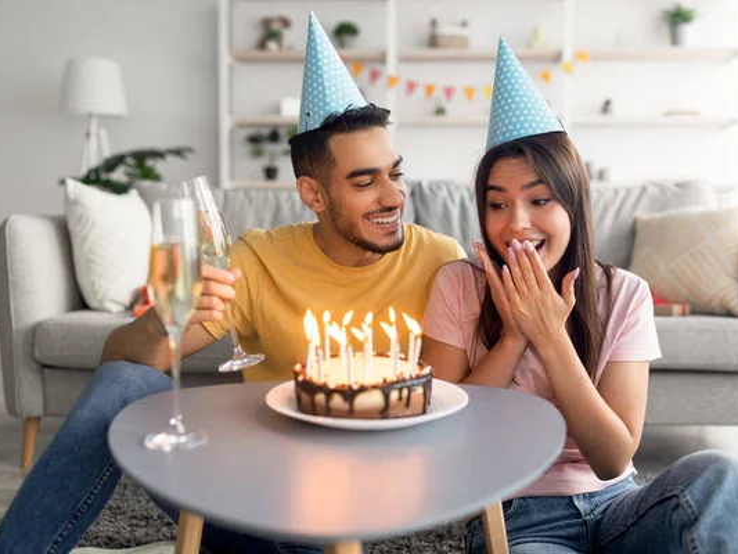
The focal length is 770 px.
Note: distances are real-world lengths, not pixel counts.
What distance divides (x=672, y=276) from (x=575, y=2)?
3.23 metres

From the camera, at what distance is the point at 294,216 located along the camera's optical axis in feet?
9.72

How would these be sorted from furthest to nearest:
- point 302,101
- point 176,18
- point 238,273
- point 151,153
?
point 176,18 → point 151,153 → point 302,101 → point 238,273

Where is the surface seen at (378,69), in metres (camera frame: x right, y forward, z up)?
(0.07, 5.33, 1.43)

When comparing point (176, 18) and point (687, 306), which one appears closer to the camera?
point (687, 306)

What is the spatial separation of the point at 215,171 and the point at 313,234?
4158mm

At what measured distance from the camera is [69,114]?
5.66 m

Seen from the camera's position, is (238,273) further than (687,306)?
No

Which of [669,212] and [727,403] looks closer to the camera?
[727,403]

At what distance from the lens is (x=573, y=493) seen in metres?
1.20

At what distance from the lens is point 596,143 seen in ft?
17.6

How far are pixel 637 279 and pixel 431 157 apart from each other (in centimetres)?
427

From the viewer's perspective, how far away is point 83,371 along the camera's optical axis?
251cm

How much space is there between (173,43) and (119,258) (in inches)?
131

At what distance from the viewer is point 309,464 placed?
0.78 meters

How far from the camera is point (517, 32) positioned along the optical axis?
532cm

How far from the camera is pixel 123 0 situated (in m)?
5.59

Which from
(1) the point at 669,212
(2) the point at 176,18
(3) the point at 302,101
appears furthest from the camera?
(2) the point at 176,18

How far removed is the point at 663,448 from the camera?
8.60ft

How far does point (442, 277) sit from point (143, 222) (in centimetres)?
175

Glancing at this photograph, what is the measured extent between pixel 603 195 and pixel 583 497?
200 cm

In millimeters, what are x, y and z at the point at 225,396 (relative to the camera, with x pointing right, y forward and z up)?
(-198, 1065, -165)

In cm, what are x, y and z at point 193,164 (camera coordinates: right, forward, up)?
(-127, 561, 82)
